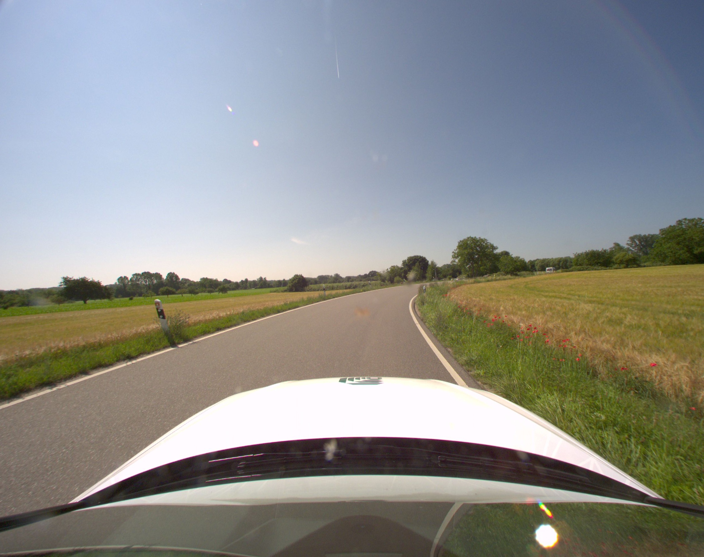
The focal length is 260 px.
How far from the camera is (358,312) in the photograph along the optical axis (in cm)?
1173

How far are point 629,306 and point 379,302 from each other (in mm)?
11218

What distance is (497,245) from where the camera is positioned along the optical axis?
69.3 meters

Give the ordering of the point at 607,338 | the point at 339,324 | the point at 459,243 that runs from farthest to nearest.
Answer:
the point at 459,243 > the point at 339,324 > the point at 607,338

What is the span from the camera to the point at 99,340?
29.9 feet

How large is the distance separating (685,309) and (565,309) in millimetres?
3726

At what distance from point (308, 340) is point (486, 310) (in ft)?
21.8

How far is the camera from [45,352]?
7711 mm

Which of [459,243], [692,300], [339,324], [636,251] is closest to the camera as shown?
[339,324]

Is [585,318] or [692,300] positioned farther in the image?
[692,300]

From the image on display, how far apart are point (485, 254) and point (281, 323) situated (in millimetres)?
72985

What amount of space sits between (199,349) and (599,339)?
8.20 metres

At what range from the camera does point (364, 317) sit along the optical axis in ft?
33.2

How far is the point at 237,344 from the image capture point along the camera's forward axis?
609 centimetres

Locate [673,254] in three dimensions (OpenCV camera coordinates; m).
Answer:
(86.85, -5.99, 72.21)

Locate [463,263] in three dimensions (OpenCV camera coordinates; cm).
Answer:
(3021, -362, 7461)

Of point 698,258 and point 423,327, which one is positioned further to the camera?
point 698,258

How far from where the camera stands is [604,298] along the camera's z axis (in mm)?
13859

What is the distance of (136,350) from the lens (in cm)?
536

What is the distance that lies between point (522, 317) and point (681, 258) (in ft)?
349

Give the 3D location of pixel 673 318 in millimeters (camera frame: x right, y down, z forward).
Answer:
(8793, 1144, 7316)

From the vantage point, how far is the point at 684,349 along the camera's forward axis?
4.47m

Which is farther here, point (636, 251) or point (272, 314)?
point (636, 251)
